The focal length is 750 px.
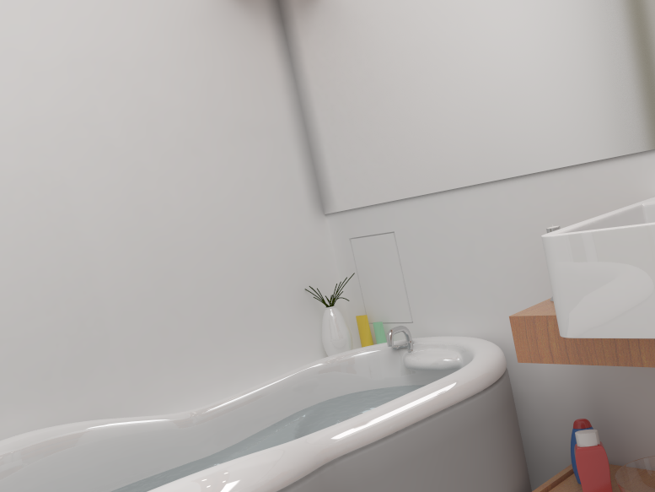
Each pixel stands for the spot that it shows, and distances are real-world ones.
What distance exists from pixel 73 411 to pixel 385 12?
1.60m

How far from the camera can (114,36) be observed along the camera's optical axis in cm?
241

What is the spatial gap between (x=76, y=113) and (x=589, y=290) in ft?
5.25

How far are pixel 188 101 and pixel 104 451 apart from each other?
119 centimetres

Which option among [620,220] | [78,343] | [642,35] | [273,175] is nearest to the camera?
[620,220]

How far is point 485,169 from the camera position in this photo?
2.30 meters

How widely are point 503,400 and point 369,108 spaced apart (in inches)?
43.4

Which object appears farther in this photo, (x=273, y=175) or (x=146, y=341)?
(x=273, y=175)

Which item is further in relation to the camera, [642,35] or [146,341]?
[146,341]

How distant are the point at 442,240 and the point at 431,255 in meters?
0.08

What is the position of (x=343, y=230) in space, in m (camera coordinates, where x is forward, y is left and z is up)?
(2.85, -0.06, 0.06)

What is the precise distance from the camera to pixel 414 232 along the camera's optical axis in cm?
258

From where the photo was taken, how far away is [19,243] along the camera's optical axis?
2.15m

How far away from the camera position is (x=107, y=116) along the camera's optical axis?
237cm

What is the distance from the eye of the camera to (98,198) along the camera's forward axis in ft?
7.60

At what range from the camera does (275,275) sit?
2.73 meters

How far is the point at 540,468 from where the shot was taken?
93.7 inches

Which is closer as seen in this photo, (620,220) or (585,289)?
(585,289)

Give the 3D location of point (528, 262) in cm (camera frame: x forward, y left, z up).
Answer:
(226, -60, -5)

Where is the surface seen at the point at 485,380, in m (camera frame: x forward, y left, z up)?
(2.02, -0.43, -0.36)

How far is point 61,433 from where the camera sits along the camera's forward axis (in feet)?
6.66

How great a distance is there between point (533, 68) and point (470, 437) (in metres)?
1.03

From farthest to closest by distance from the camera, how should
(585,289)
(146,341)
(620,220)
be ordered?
(146,341) → (620,220) → (585,289)
